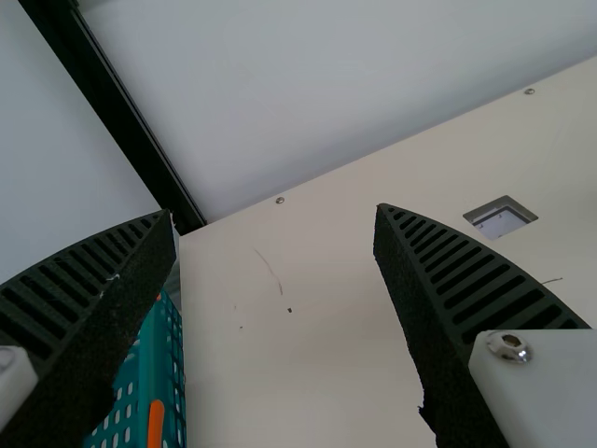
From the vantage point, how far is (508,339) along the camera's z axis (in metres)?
0.07

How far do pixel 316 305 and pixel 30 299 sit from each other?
361 mm

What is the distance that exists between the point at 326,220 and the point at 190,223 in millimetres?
242

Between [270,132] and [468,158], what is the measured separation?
0.32 meters

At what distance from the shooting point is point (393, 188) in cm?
54.1

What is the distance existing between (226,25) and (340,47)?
0.579ft

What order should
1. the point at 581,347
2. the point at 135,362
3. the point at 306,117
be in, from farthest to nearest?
the point at 306,117, the point at 135,362, the point at 581,347

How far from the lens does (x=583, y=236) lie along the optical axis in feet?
1.28

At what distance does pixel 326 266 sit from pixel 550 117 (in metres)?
0.42

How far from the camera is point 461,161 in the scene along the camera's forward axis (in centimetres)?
53.8

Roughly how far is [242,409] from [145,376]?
0.10 meters

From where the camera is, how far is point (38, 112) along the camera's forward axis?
1.609 feet

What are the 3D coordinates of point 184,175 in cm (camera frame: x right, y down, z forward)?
(-19.1, -7.2, 60.9)

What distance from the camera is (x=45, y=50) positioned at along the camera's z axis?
1.493ft

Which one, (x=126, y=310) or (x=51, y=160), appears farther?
(x=51, y=160)

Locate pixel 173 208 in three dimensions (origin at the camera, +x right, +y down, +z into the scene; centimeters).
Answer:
(-20.6, -1.6, 59.6)

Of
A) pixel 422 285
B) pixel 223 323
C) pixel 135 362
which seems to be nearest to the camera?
pixel 422 285

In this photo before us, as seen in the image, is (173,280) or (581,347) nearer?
(581,347)

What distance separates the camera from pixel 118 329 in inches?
3.76

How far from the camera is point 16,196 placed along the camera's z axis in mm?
543

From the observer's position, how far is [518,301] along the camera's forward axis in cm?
8.2

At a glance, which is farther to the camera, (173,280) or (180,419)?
(173,280)

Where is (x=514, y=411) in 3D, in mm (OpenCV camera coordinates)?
(35, 32, 59)
